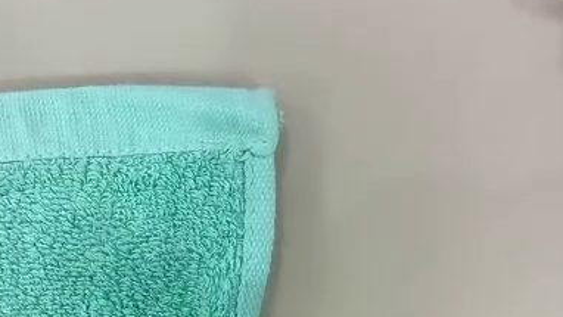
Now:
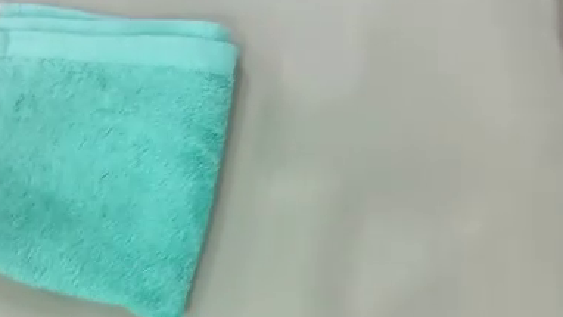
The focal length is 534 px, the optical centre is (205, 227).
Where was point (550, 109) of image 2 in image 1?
out of view
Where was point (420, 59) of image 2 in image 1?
[313, 261]
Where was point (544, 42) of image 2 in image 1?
out of view
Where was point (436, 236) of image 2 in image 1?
out of view
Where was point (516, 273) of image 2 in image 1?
out of view
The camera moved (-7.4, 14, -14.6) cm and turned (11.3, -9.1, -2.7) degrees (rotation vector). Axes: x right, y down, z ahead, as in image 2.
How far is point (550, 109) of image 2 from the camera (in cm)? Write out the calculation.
In image 1: out of view, so can't triangulate
Estimated depth ≈ 27.0 cm
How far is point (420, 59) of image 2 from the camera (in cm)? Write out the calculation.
In image 1: (313, 261)
Lens distortion: too large to triangulate
Estimated depth ≈ 28.7 cm
